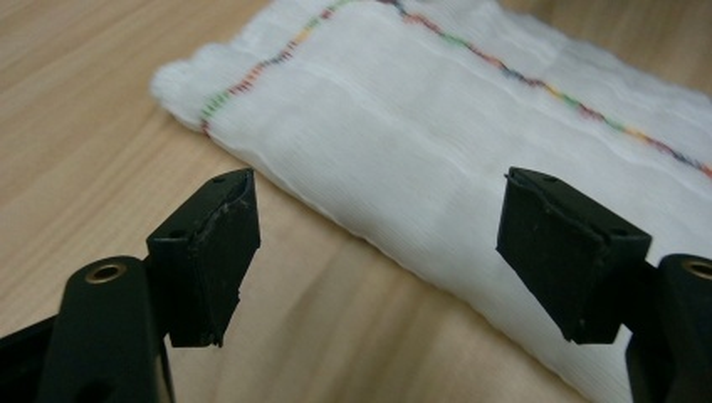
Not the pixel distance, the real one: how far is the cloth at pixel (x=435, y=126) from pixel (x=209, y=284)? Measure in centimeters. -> 12
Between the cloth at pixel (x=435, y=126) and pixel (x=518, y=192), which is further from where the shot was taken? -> cloth at pixel (x=435, y=126)
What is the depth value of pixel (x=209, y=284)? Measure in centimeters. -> 7
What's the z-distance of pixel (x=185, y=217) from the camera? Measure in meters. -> 0.07
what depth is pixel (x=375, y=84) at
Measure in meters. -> 0.16
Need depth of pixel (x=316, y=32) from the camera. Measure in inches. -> 7
